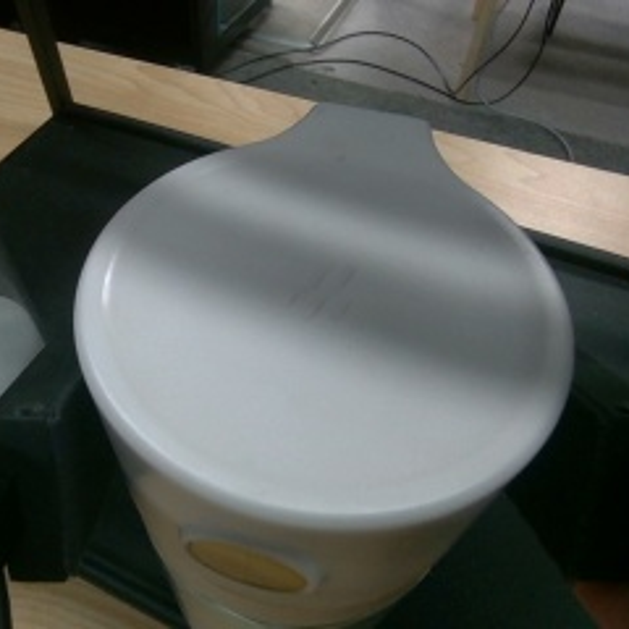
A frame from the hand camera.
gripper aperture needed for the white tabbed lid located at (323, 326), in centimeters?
4.6
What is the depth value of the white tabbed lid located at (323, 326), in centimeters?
5.5
